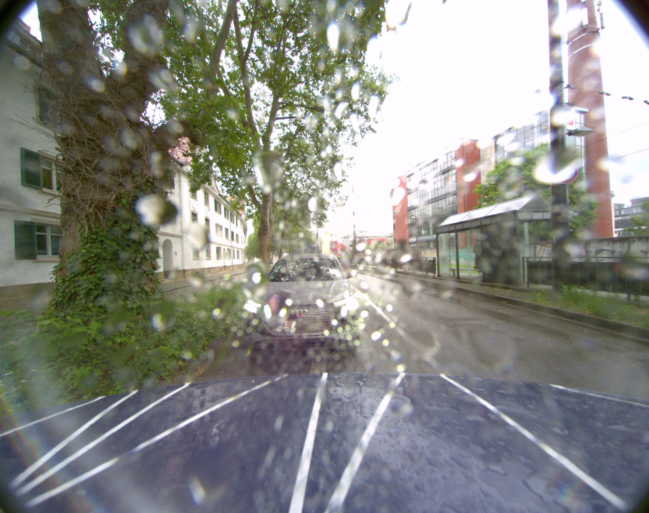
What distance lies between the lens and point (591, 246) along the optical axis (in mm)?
12717

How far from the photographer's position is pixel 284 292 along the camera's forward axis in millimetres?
3897

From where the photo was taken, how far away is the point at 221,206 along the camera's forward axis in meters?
31.1

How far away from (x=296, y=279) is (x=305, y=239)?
7398 centimetres

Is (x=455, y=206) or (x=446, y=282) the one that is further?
(x=455, y=206)

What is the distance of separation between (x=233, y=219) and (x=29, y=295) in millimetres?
30523

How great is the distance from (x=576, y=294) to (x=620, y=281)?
1074mm

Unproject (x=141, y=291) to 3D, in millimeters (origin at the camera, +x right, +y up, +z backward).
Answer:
(-2698, -481, -3337)

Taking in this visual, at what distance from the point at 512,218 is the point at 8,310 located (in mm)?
18437

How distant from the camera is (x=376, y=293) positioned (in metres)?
9.74

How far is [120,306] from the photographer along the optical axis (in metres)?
3.00

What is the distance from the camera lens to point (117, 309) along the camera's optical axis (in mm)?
2977

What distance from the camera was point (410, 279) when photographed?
1339 centimetres

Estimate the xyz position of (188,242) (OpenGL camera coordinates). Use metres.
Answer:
(-12.49, 1.48, -20.70)

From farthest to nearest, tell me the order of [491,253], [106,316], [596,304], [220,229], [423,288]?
[220,229]
[423,288]
[491,253]
[596,304]
[106,316]

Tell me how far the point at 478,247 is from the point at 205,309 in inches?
407

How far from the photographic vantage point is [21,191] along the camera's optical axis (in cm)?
904

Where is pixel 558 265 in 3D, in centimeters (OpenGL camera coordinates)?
(1470, -38, -1438)

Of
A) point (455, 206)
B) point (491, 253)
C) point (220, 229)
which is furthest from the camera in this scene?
point (455, 206)

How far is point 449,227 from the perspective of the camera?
10745mm

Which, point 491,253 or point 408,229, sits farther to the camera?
point 408,229

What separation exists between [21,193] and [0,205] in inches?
34.2

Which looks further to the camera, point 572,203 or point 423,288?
point 572,203
